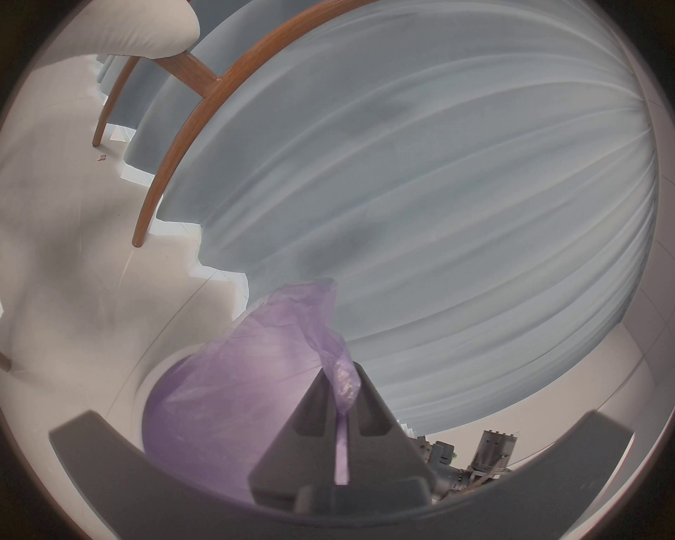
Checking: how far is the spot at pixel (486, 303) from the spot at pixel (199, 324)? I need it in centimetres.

78 centimetres

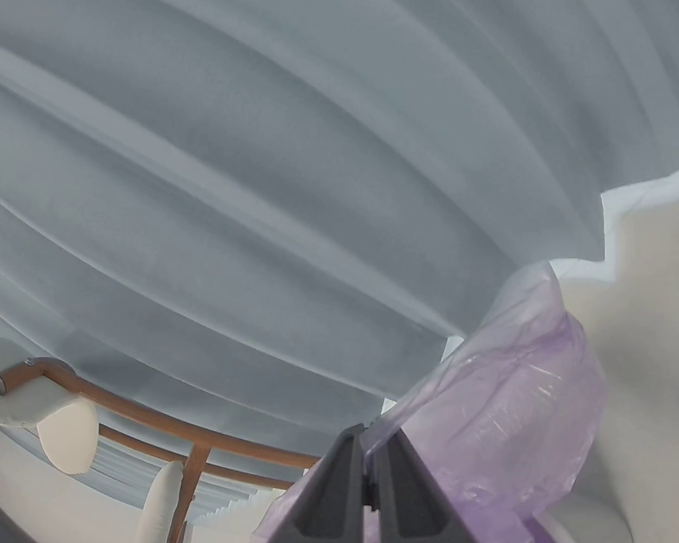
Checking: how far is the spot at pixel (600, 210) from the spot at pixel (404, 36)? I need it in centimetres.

38 centimetres

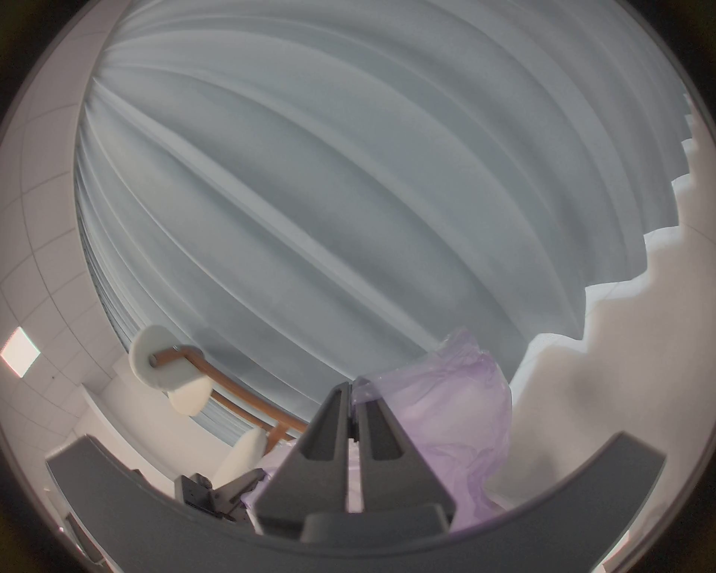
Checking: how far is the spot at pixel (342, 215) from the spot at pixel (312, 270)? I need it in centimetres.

16 centimetres

